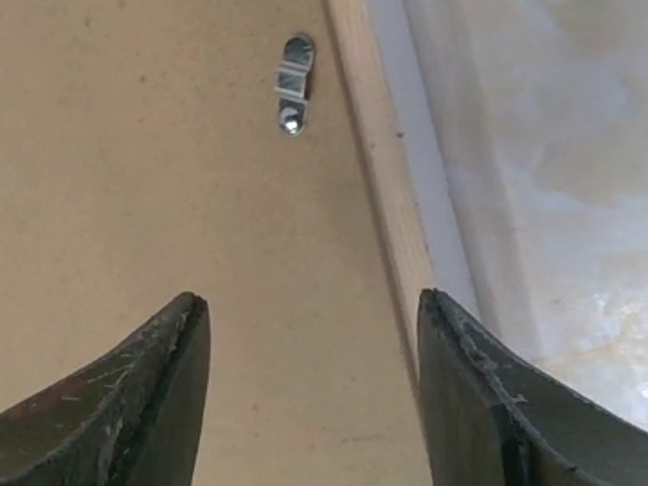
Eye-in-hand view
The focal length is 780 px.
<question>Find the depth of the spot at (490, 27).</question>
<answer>around 17.5 cm</answer>
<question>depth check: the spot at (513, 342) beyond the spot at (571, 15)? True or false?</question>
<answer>true</answer>
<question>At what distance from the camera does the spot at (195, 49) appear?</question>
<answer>around 19.5 cm</answer>
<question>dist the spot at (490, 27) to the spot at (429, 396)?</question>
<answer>around 8.6 cm</answer>
